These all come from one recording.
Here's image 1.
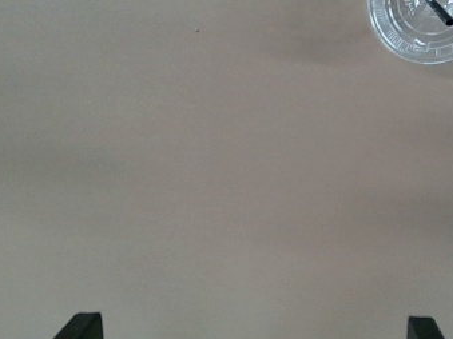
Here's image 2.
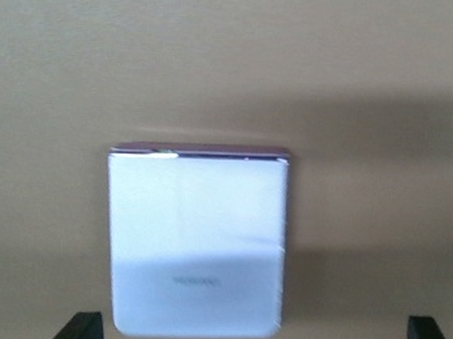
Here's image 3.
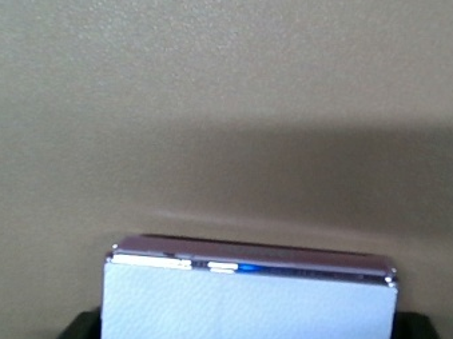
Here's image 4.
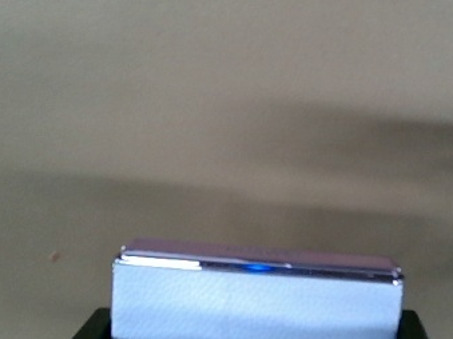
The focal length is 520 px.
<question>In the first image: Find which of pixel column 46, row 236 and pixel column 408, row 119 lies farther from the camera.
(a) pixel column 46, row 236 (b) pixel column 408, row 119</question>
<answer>a</answer>
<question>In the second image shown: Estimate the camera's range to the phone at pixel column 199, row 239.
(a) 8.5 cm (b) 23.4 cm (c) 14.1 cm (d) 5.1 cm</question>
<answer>b</answer>
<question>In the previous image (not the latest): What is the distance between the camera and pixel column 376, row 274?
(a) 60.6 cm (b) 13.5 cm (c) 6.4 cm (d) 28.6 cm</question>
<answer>b</answer>
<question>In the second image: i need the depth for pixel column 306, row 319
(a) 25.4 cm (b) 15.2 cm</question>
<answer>a</answer>
